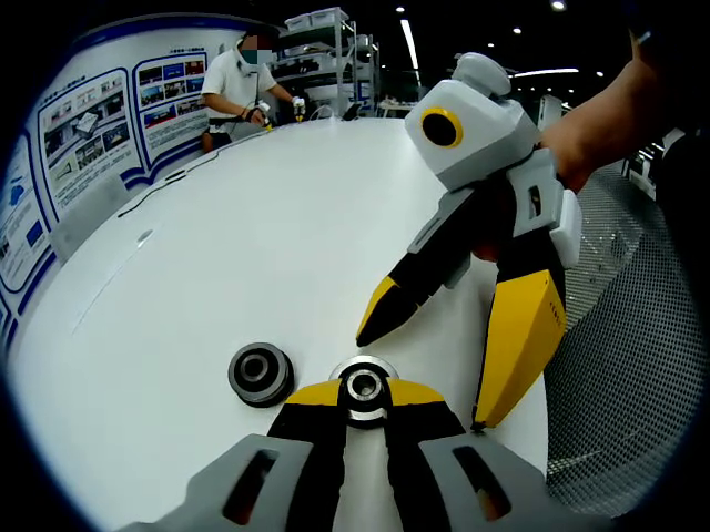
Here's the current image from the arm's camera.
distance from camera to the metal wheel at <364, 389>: 0.124 metres
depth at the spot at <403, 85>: 4.102 metres
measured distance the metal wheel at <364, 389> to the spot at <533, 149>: 0.171 metres
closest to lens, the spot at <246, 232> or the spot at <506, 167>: The spot at <506, 167>
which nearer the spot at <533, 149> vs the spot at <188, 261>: The spot at <533, 149>
